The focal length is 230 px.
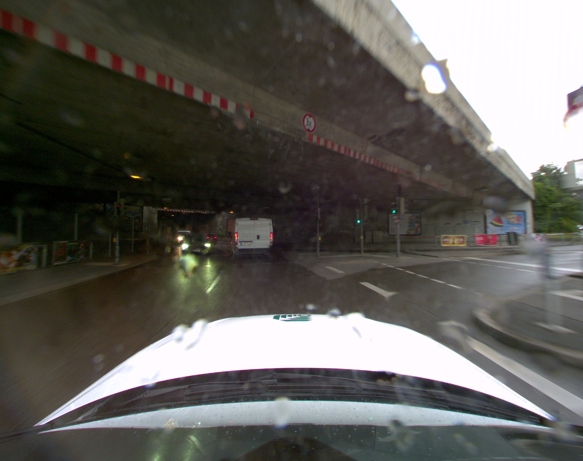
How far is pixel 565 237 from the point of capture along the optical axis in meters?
25.3

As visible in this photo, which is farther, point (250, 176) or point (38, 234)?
point (38, 234)

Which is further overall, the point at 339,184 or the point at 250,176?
the point at 339,184

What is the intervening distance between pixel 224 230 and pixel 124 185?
70.1 ft

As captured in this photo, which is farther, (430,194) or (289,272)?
(430,194)

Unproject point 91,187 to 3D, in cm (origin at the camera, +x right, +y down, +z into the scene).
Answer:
(-1348, -283, 1546)

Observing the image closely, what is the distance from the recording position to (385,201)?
2254 centimetres

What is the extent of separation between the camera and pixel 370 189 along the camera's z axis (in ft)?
51.0

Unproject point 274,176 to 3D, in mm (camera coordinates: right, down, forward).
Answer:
(-919, -2822, 12235)

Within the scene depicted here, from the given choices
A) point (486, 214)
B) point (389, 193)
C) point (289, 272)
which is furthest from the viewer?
point (486, 214)

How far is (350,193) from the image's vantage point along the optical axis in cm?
1768

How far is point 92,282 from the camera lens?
700cm

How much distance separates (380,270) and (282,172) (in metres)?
6.35

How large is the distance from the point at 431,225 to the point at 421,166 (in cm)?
1886

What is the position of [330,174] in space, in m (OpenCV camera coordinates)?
(1.94, -2.78, 11.68)

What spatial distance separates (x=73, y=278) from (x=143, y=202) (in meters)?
17.9

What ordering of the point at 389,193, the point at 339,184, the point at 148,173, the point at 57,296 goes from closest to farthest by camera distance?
1. the point at 57,296
2. the point at 148,173
3. the point at 339,184
4. the point at 389,193

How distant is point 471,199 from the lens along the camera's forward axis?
1977cm

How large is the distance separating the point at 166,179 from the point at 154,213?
2143 cm

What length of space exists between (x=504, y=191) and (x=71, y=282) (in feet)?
101

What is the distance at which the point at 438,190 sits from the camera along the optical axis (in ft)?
51.8

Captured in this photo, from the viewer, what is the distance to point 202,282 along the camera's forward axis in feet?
22.7

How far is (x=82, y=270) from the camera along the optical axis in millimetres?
8530
